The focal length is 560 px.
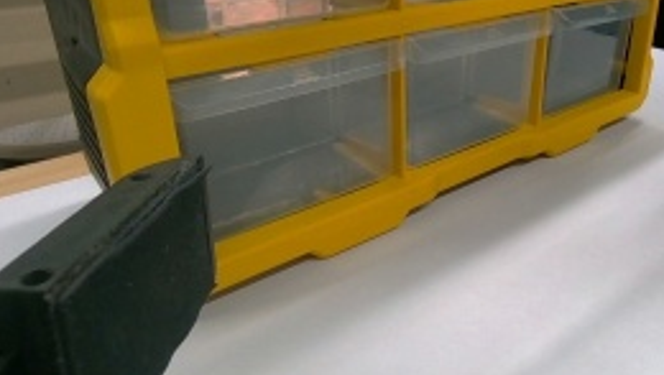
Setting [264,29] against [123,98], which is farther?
[264,29]

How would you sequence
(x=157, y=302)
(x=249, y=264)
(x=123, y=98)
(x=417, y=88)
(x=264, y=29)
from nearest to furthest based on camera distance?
(x=157, y=302) < (x=123, y=98) < (x=264, y=29) < (x=249, y=264) < (x=417, y=88)

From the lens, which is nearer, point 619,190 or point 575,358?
point 575,358

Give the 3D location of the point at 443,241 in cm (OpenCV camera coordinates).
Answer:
(6.1, 2.9, 30.0)

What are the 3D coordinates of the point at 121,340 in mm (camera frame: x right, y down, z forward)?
(-26, 19, 75)

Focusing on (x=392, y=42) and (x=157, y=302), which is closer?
(x=157, y=302)

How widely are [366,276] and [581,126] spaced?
0.215m

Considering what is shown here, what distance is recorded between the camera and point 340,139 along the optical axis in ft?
0.950

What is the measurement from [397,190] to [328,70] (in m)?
0.085

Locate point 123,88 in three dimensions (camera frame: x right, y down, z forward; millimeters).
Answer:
(-73, -36, 207)

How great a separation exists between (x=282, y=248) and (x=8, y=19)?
1226mm

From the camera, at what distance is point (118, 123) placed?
0.691 feet

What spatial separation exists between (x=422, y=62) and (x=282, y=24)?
0.257ft

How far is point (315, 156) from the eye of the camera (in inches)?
11.26

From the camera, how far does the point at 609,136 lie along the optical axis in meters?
0.405

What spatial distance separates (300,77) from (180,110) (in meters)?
0.053

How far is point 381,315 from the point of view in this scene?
25.4cm

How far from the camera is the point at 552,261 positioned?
27.6 cm

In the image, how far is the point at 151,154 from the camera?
0.221 meters

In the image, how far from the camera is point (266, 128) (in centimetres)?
26.3

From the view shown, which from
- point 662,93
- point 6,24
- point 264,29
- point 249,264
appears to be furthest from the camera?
point 6,24

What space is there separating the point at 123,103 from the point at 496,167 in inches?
9.16

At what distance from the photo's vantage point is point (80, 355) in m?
0.068
